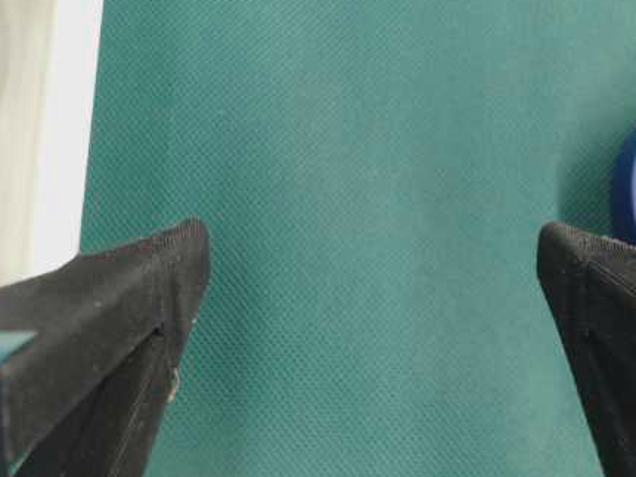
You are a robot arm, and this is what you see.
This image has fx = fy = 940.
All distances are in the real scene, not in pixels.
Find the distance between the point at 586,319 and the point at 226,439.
11.4 cm

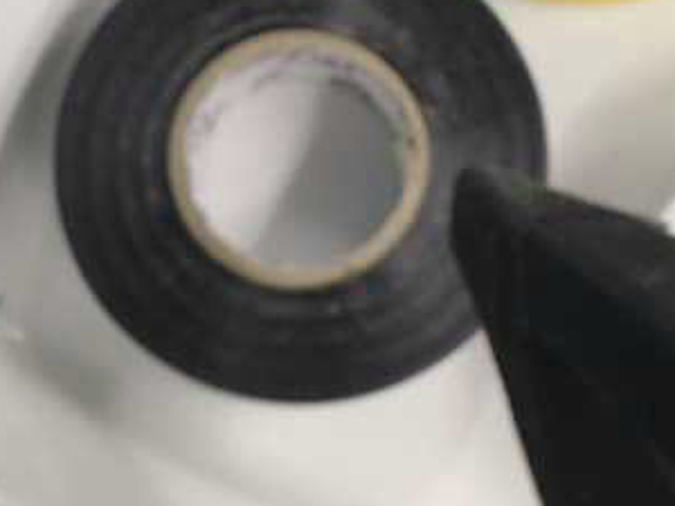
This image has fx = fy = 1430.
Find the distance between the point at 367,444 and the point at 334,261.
3.2 cm

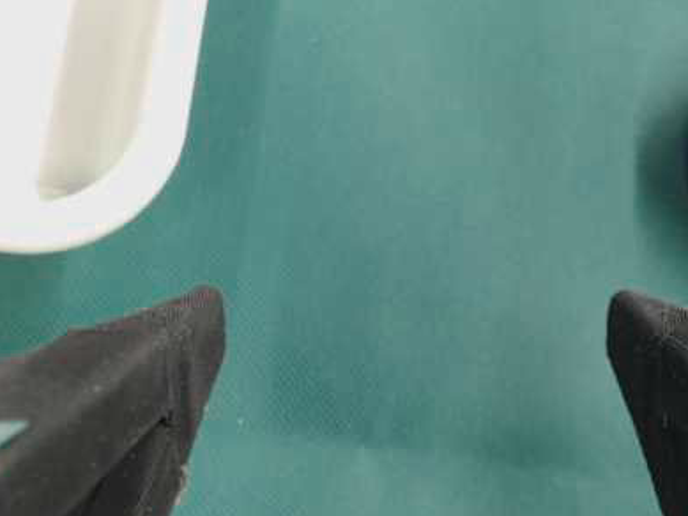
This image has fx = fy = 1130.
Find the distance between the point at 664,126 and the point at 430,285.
7.8 cm

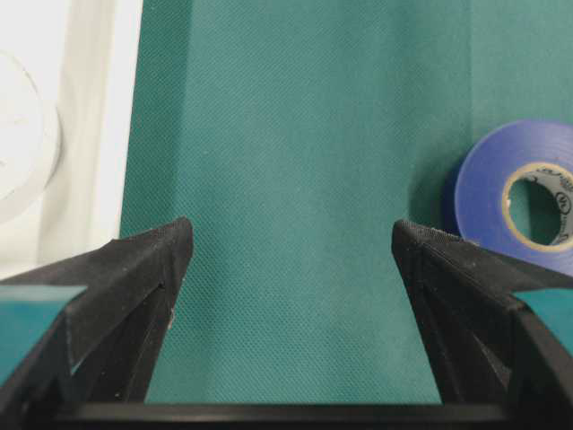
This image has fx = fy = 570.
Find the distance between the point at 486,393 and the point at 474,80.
17.7 cm

